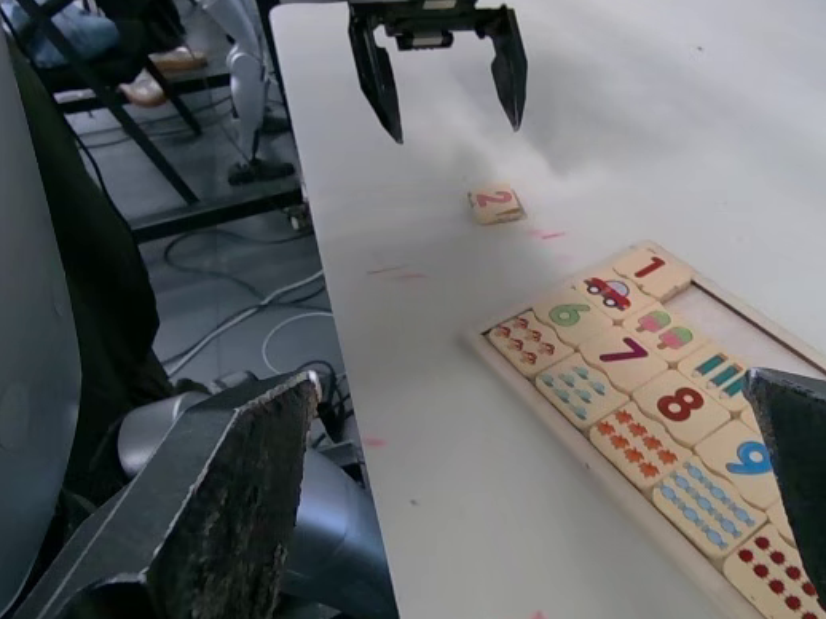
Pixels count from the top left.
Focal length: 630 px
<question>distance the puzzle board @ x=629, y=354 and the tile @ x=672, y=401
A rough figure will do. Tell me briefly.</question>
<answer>3 cm or so.</answer>
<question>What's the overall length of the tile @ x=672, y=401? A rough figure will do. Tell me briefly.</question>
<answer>Roughly 3 cm at its longest.</answer>
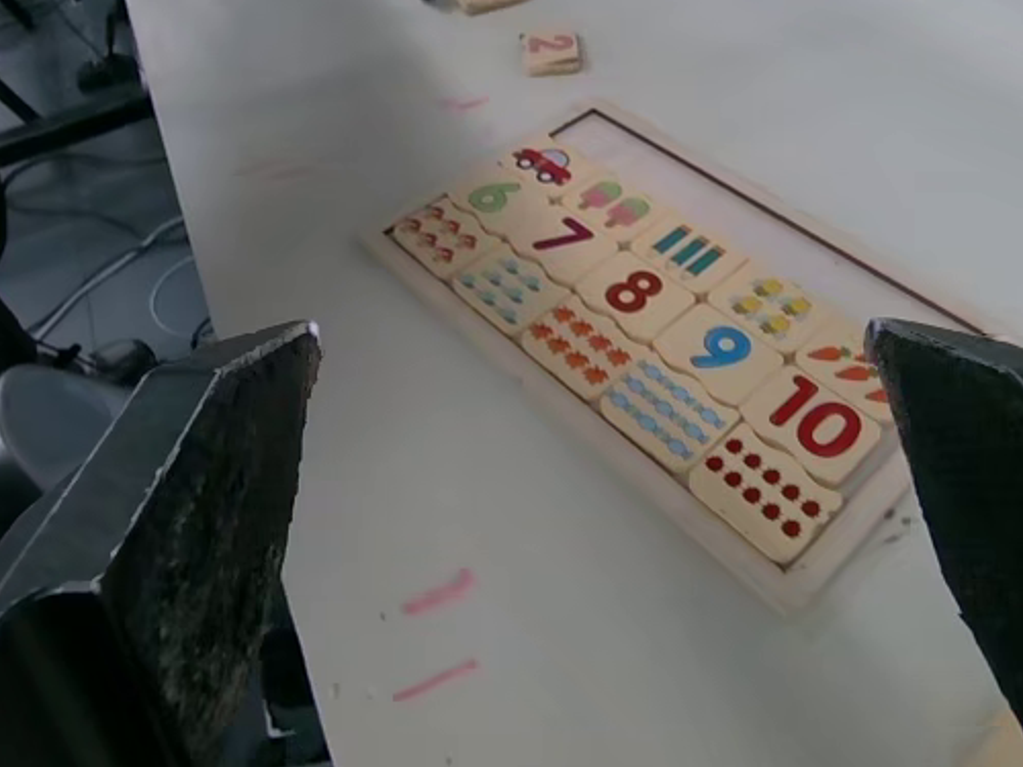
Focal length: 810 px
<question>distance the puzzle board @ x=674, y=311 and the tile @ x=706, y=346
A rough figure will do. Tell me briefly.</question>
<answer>2 cm or so.</answer>
